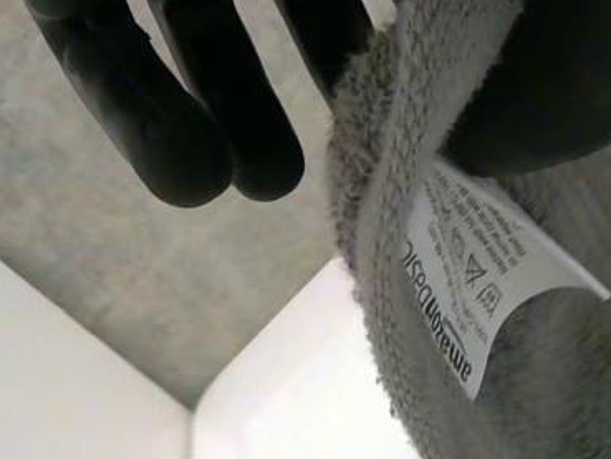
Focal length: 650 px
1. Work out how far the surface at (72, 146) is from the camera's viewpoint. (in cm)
66 centimetres or so.
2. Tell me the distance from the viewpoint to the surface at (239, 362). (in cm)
Roughly 71 centimetres from the viewpoint.
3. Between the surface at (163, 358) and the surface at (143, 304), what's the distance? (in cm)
About 6 centimetres.
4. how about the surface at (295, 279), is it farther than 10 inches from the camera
yes
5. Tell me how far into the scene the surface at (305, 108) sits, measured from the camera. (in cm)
Estimated at 68 centimetres.
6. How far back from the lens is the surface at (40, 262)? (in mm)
Looks like 679 millimetres.
